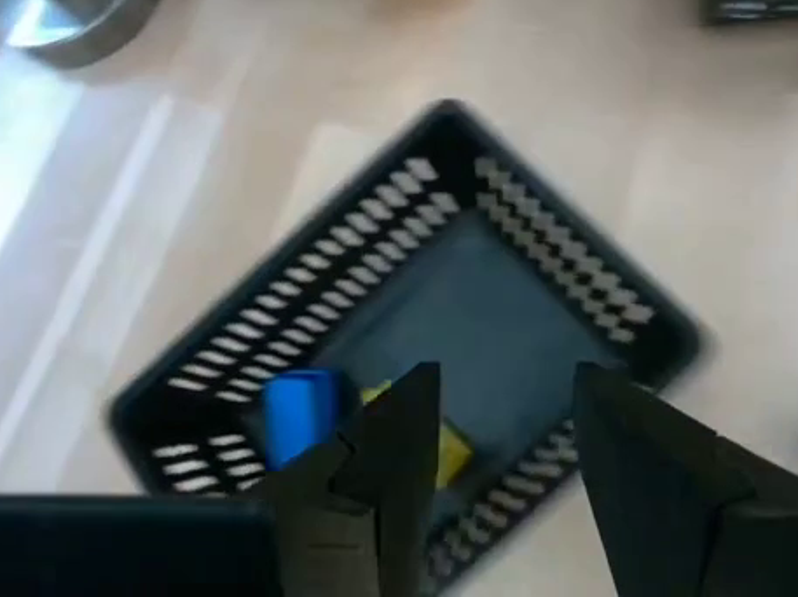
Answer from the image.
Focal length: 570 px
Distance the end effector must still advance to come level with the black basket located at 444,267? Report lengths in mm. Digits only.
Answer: 119
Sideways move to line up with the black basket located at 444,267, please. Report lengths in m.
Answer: 0.014 left
